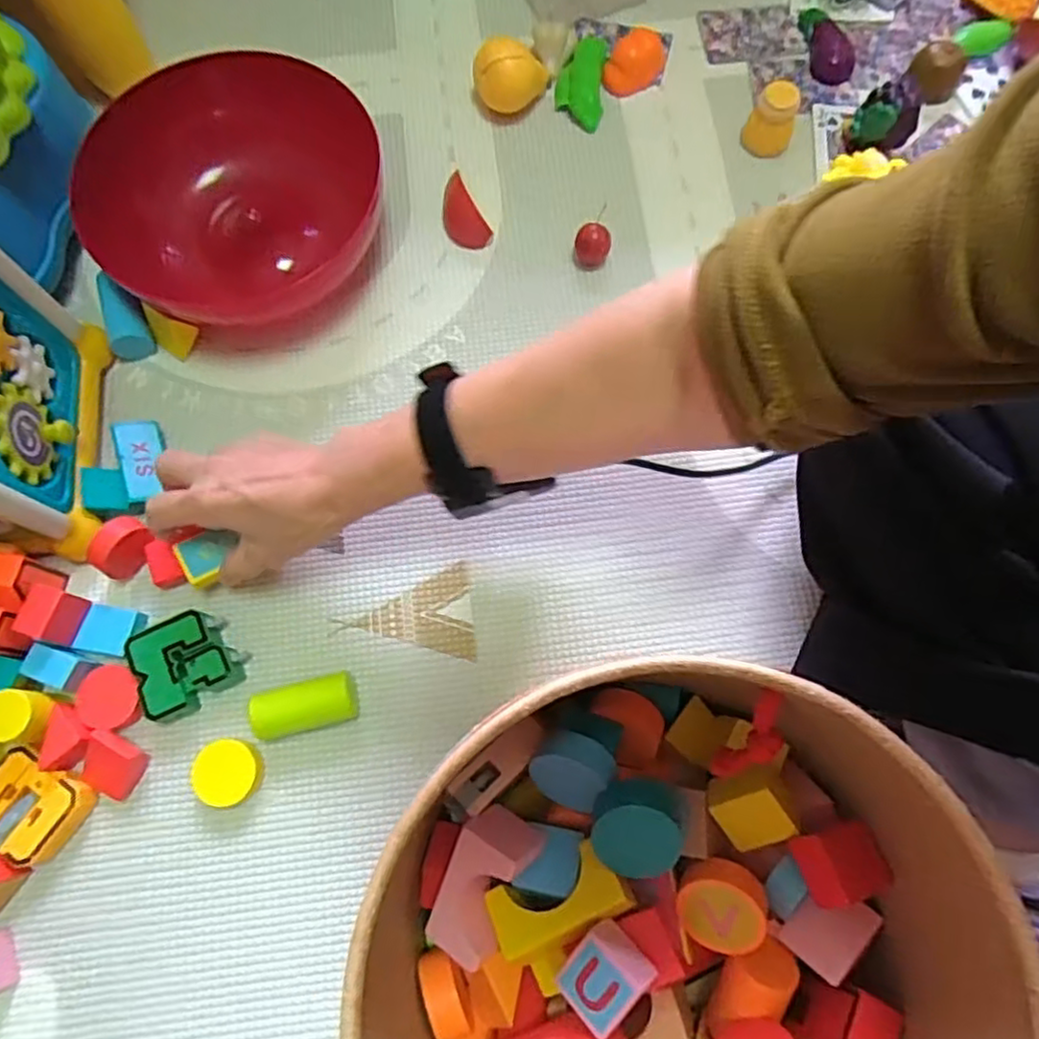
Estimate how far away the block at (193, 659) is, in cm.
43.4
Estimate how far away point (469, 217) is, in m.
0.505
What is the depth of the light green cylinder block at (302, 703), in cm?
42.3
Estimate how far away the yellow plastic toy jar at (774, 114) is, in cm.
52.8
